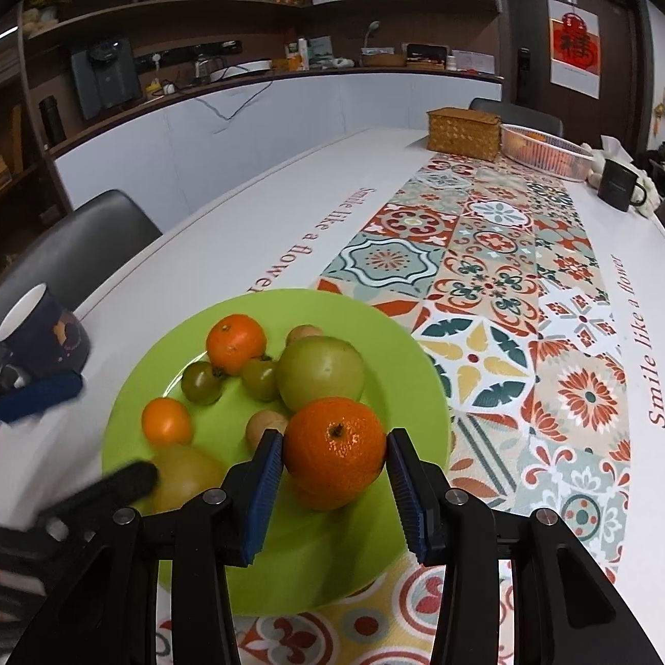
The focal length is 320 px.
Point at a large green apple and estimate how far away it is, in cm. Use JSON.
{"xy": [314, 368], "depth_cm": 15.8}
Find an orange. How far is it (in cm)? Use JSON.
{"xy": [334, 439], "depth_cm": 10.8}
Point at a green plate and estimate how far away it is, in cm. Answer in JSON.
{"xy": [314, 559], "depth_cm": 12.5}
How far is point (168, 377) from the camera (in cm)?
20.7
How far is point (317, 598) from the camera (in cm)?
10.8
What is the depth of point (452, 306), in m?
0.246
